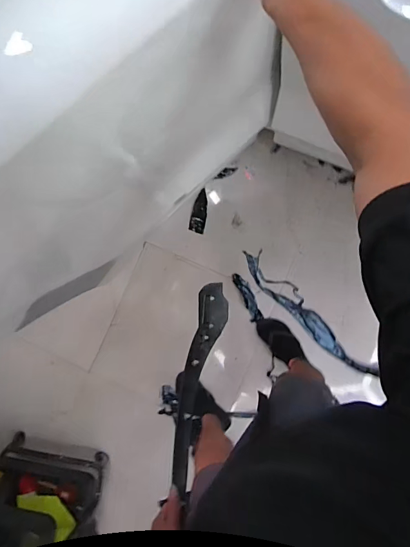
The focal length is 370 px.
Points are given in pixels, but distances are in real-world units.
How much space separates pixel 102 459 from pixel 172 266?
83.7cm

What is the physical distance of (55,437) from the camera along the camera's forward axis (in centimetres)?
165.8

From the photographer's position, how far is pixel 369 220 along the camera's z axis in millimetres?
274

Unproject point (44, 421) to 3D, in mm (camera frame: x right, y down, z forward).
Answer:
(-719, 661, 1662)

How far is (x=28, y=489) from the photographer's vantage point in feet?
4.574

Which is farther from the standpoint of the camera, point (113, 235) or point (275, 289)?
point (275, 289)

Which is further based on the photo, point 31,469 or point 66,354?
point 66,354

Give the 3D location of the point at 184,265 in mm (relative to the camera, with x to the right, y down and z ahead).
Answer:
(-88, -35, 1603)

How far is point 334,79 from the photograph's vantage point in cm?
33.6

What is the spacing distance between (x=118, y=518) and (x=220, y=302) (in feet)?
3.681

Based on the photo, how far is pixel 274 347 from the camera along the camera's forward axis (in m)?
1.443

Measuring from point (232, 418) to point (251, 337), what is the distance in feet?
1.082

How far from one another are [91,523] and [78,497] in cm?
10.6

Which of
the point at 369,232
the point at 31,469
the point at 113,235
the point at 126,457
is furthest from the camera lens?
the point at 126,457

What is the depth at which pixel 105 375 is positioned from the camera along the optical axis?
1.653 metres

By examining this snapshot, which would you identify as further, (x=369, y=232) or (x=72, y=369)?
(x=72, y=369)

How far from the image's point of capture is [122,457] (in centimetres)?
163.6

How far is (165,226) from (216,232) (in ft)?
0.709

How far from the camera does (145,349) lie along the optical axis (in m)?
1.663

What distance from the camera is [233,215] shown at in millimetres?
1566

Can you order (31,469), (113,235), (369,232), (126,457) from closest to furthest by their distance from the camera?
(369,232), (113,235), (31,469), (126,457)

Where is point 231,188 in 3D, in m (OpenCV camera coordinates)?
(0.110, -0.358, 1.569)

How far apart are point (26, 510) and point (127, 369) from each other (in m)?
0.611
